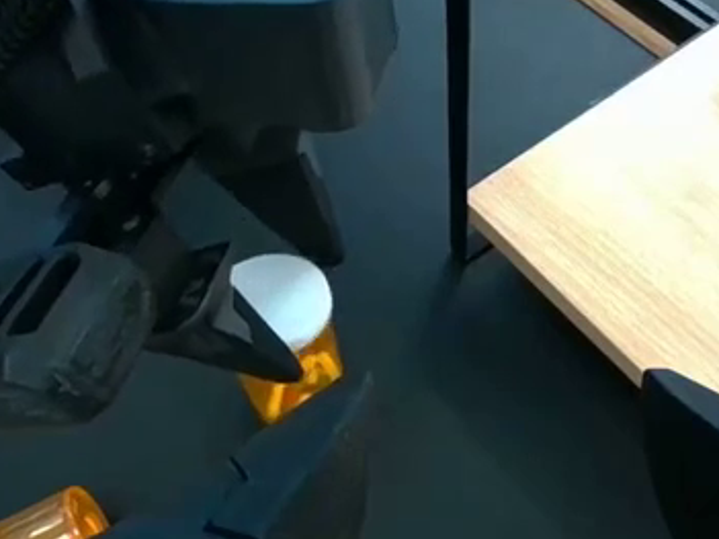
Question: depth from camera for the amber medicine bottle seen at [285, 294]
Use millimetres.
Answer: 250 millimetres

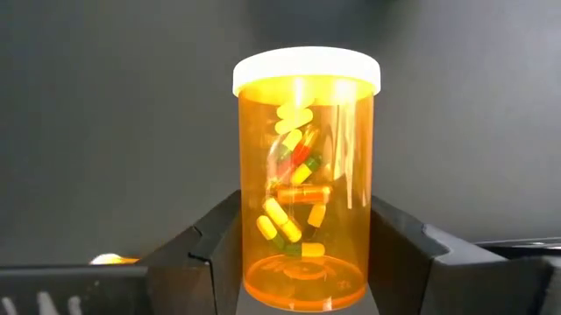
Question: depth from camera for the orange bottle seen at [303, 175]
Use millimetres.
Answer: 78 millimetres

